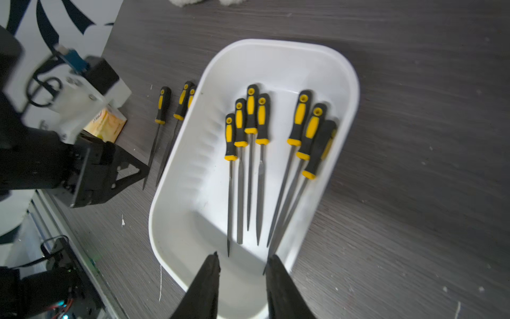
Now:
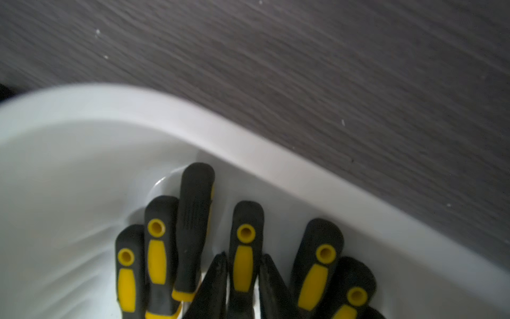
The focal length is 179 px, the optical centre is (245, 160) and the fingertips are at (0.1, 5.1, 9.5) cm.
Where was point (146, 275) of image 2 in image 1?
[235, 125]
